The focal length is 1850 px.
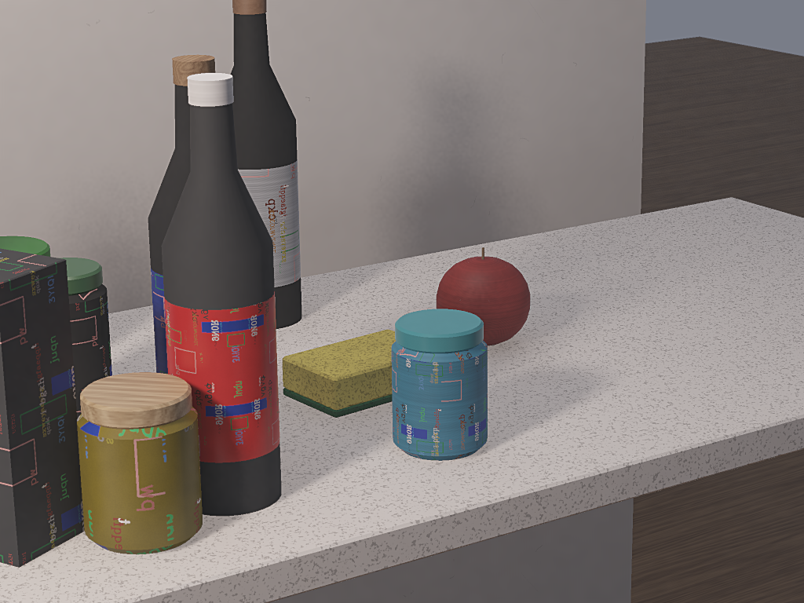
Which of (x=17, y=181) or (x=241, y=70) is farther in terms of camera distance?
(x=17, y=181)

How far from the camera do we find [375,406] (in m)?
1.49

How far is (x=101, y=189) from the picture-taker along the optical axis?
1.89 metres

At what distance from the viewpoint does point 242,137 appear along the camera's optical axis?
1628 mm

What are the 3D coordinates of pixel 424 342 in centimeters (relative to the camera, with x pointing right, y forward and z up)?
(1.6, 134.6, -3.0)

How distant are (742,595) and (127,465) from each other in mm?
1665

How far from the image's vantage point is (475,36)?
210.0 centimetres

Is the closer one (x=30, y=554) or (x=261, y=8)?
(x=30, y=554)

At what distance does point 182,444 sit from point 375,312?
0.54 metres

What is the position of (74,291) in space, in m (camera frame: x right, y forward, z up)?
(-0.252, 1.419, 0.008)

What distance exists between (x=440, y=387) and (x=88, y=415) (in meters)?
0.28

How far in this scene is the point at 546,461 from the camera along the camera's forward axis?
53.98 inches

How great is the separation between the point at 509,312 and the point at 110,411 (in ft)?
1.62

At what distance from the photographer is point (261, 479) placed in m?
1.29

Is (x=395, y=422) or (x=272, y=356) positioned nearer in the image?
(x=272, y=356)

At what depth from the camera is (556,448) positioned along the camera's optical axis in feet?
4.58
